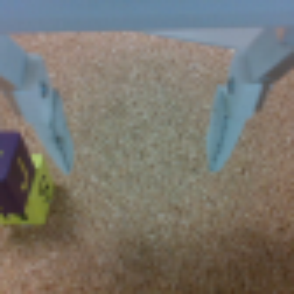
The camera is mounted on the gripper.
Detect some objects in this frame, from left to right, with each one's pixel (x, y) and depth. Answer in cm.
1. purple block: [15, 162]; 20.8 cm
2. yellow-green block: [36, 204]; 24.2 cm

